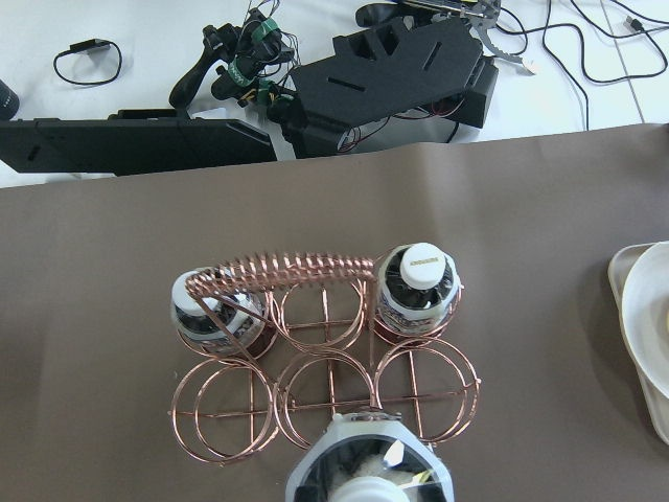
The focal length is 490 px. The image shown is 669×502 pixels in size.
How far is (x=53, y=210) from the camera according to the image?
62.7 centimetres

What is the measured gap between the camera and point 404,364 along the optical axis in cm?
53.0

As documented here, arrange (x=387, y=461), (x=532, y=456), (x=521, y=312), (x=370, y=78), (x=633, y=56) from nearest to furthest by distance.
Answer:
1. (x=387, y=461)
2. (x=532, y=456)
3. (x=521, y=312)
4. (x=370, y=78)
5. (x=633, y=56)

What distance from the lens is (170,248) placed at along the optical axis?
1.961ft

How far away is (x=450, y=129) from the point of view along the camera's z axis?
74.2 cm

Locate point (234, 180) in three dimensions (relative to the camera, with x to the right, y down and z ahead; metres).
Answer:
(-0.129, -0.094, 0.623)

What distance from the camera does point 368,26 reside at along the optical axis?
808mm

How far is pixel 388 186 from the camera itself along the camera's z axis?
604 millimetres

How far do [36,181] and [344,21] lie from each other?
562mm

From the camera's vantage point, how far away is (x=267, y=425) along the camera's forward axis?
1.683 ft

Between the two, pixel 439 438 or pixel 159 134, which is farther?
pixel 159 134

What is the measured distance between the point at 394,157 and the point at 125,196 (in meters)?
0.349

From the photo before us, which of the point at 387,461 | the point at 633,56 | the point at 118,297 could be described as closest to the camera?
the point at 387,461

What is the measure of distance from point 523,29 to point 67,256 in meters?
0.772

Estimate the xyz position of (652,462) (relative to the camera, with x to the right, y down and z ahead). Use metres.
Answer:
(0.316, 0.208, 0.480)

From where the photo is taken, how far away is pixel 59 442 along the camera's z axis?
0.528 meters

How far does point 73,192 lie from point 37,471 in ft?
1.096

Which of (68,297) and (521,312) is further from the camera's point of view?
(68,297)

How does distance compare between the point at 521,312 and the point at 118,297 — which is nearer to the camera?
the point at 521,312

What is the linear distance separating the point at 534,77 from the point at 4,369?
32.99 inches

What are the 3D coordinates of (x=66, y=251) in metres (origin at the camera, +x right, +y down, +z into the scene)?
(-0.336, -0.003, 0.606)

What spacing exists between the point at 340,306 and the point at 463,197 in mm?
202

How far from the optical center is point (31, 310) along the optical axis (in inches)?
22.97
